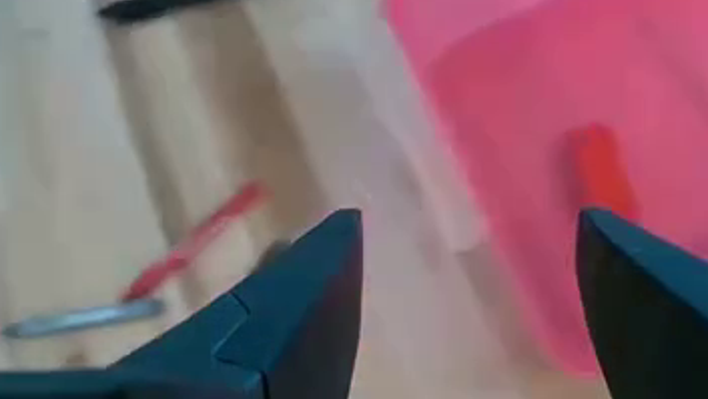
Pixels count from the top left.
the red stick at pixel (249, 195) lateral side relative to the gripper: left
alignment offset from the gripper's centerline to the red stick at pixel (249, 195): left 9.9cm / down 9.9cm
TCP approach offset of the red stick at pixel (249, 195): 21.0cm
